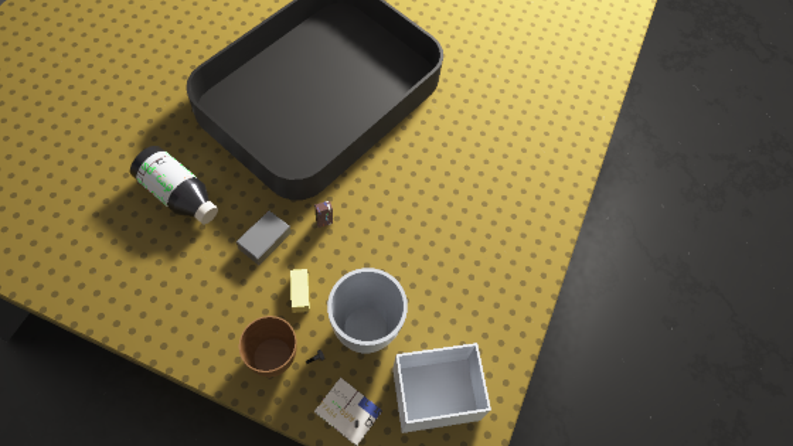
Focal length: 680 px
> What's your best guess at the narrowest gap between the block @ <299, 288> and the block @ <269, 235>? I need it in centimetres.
4.5
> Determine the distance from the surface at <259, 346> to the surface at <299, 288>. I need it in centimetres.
9.0
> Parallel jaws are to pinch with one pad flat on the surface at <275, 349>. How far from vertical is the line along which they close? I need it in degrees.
0
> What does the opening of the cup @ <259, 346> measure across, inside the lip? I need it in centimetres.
6.6
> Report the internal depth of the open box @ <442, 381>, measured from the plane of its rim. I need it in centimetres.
6.8
